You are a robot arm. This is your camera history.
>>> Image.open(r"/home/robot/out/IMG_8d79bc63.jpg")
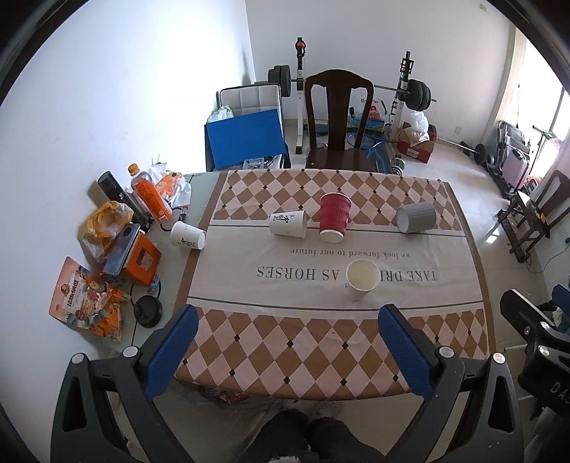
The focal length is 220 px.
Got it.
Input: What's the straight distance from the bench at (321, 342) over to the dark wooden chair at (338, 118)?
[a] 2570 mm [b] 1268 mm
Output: b
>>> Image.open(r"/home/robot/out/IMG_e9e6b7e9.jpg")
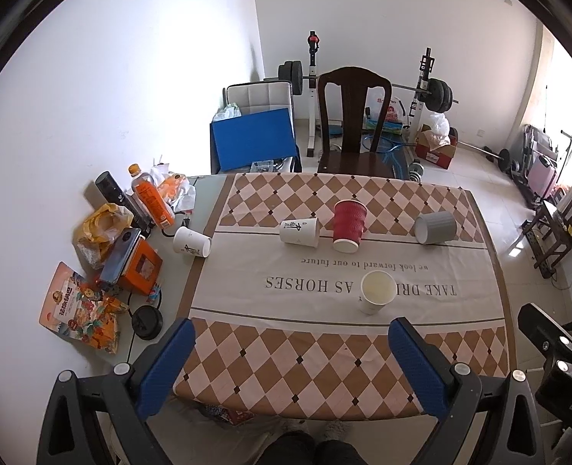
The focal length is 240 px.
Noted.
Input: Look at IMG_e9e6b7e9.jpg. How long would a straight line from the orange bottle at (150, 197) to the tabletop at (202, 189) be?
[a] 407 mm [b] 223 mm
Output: b
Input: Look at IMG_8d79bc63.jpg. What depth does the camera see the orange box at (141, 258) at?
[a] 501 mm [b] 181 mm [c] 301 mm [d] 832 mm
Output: a
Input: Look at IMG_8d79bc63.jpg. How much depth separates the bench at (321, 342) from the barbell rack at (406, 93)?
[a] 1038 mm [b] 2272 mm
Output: a
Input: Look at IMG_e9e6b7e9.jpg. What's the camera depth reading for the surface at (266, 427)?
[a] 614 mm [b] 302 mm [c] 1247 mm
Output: a
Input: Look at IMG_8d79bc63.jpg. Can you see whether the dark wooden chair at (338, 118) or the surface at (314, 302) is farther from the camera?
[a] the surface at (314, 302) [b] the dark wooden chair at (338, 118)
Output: b
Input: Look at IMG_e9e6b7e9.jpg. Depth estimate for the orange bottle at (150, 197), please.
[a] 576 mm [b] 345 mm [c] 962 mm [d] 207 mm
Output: a
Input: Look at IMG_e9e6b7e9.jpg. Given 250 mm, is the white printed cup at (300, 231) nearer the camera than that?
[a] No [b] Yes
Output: a
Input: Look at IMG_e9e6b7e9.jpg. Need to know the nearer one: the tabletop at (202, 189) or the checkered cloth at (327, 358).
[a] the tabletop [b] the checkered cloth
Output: b
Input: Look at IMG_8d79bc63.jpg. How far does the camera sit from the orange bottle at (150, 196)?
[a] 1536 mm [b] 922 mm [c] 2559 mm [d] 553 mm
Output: d
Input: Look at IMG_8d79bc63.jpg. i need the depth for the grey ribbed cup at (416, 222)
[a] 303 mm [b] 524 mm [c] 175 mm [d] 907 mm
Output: b
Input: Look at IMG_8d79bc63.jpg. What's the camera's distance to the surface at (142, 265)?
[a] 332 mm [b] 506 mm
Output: b
